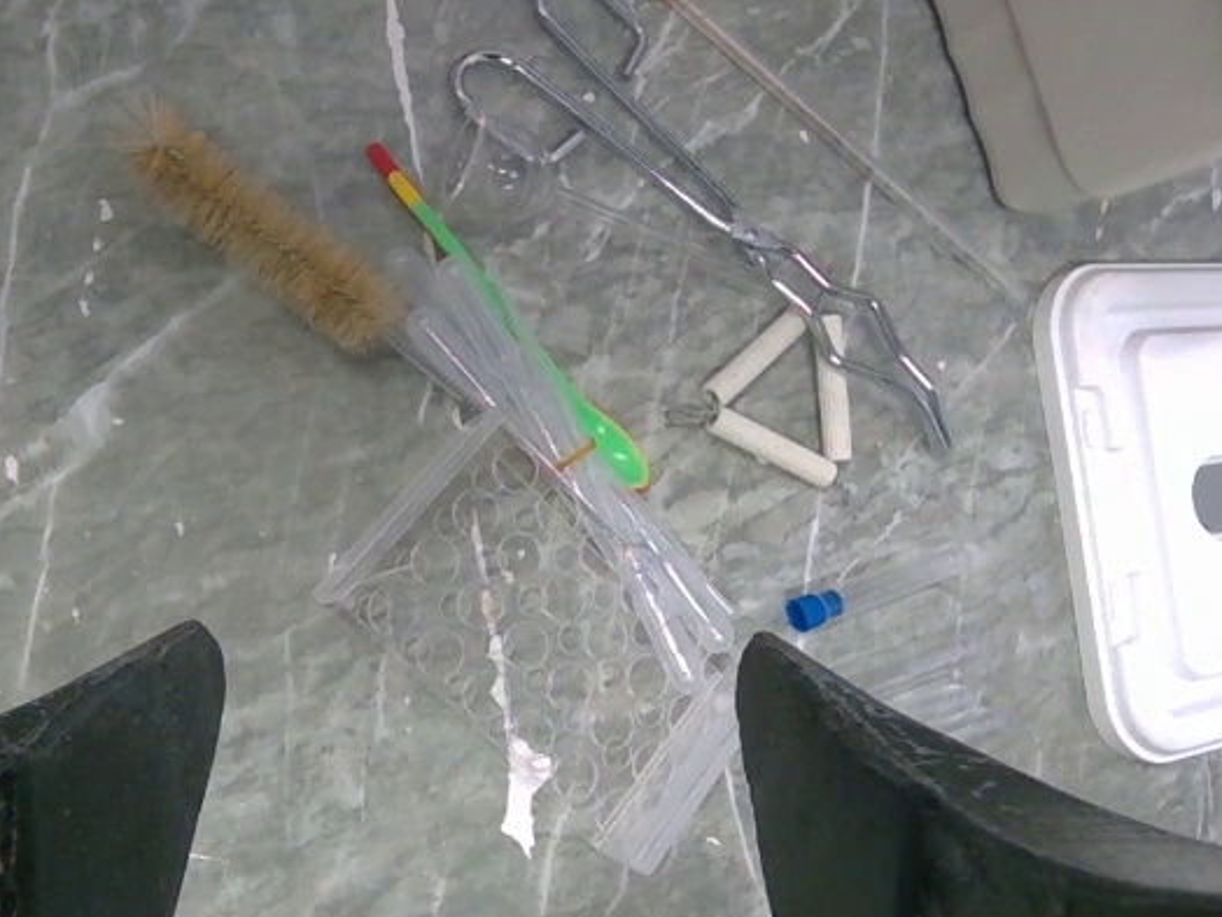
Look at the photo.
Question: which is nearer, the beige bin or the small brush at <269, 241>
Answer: the small brush

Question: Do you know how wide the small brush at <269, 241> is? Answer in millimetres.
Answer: 25mm

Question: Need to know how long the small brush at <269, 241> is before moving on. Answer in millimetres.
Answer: 99mm

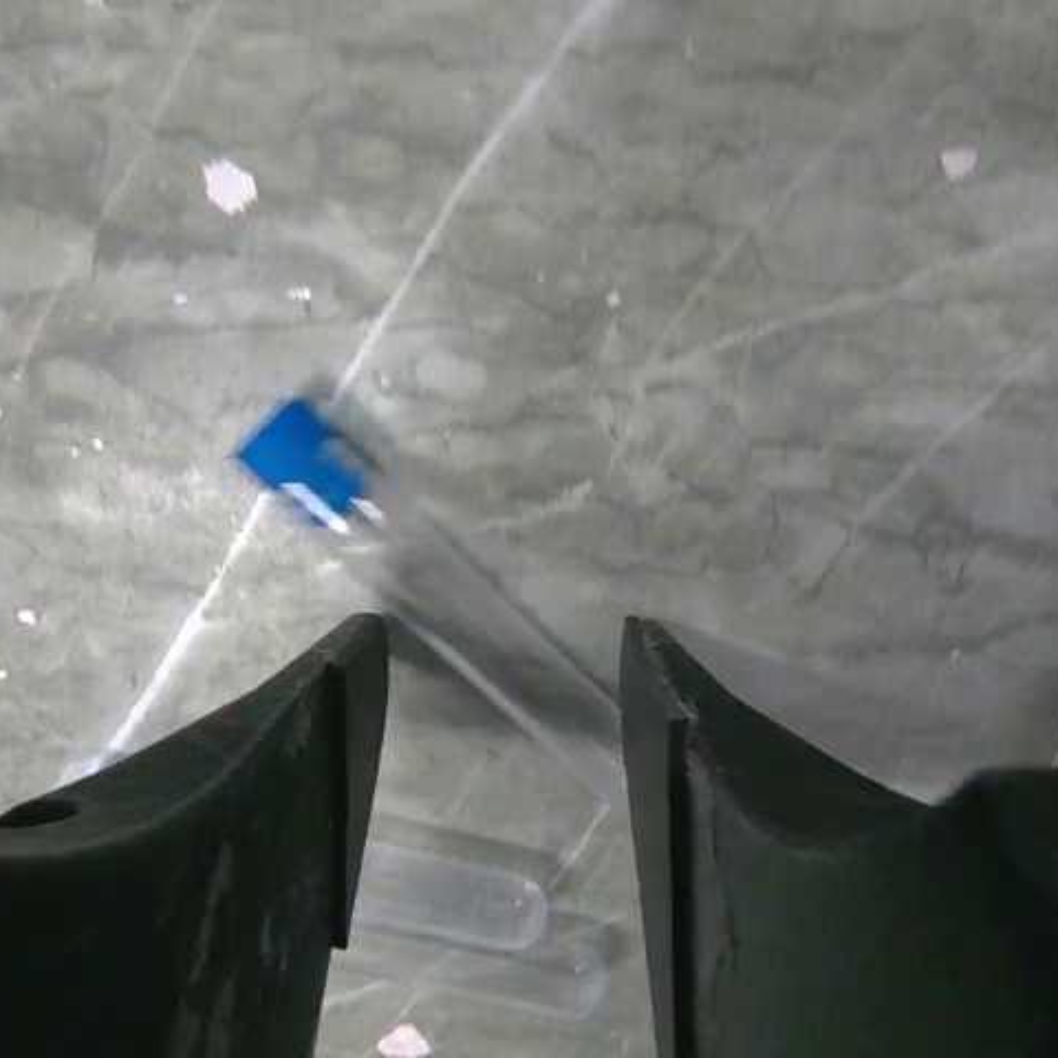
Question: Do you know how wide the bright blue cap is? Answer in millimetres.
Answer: 18mm

